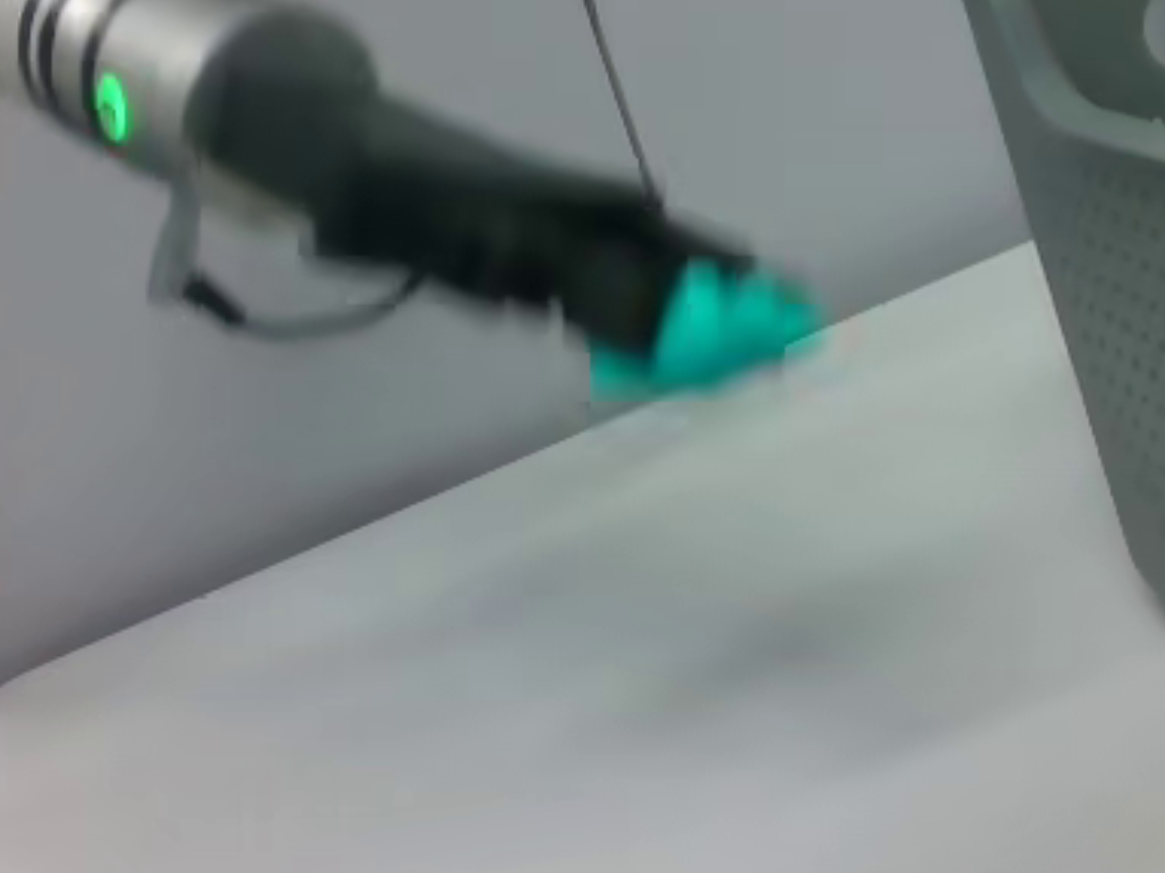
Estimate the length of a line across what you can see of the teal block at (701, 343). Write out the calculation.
Actual size ≈ 2.9 cm
Edge pixels: (675, 279), (718, 383)
Size in pixels = √((718 − 675)² + (383 − 279)²) = 113 px
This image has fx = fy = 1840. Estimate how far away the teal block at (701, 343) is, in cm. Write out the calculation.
Depth = focal length × actual size / size in pixels = 1840 × 2.9 / 113 = 47.2 cm
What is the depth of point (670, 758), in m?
0.542
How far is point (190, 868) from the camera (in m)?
0.581
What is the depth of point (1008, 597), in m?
0.562
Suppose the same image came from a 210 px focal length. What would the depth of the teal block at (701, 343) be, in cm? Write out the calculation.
Depth = focal length × actual size / size in pixels = 210 × 2.9 / 113 = 5.4 cm
